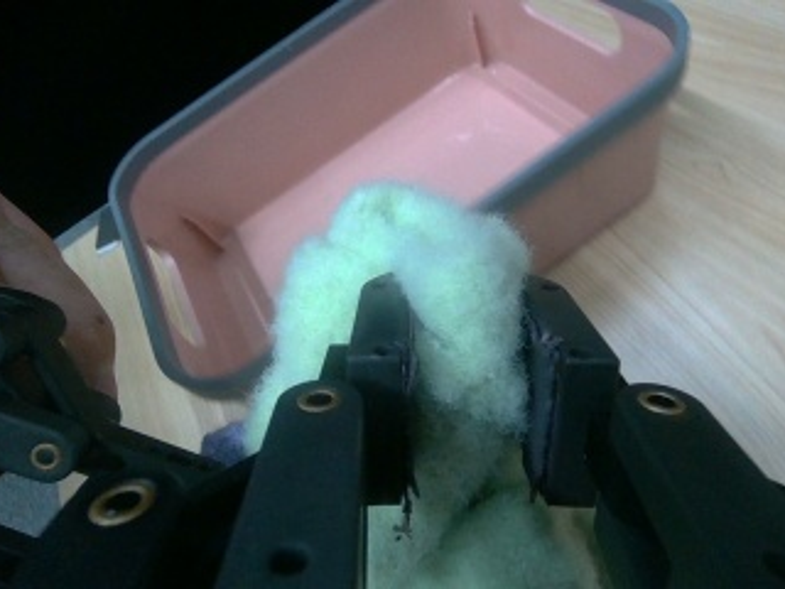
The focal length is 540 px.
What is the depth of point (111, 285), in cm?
39.8
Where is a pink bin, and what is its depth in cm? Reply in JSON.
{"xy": [447, 96], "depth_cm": 37.4}
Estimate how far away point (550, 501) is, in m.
0.08
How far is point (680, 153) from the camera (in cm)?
29.4
